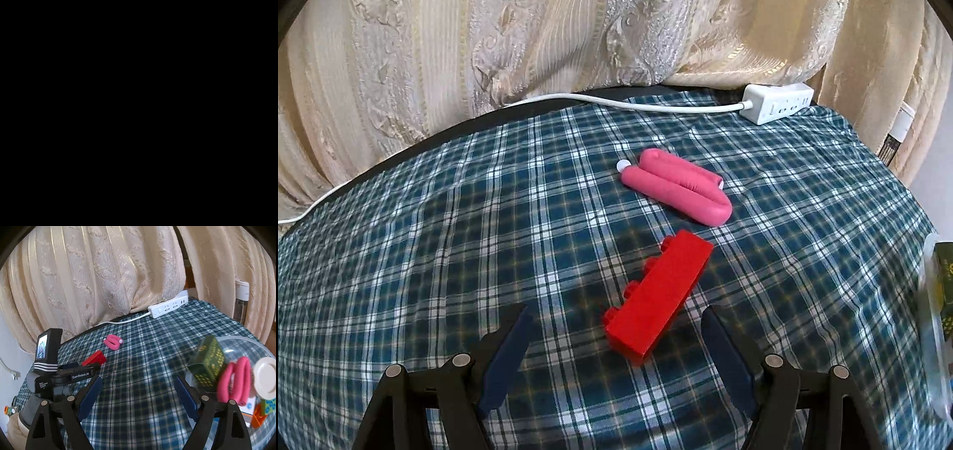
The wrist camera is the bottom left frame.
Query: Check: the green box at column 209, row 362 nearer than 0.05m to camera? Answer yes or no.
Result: no
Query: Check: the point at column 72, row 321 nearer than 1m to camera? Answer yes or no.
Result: yes
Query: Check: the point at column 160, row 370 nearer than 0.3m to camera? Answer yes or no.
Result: yes
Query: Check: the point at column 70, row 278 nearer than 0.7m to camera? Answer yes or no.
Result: yes
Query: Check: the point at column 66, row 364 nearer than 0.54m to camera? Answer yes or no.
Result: yes
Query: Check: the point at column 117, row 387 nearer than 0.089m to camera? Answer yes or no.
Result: no
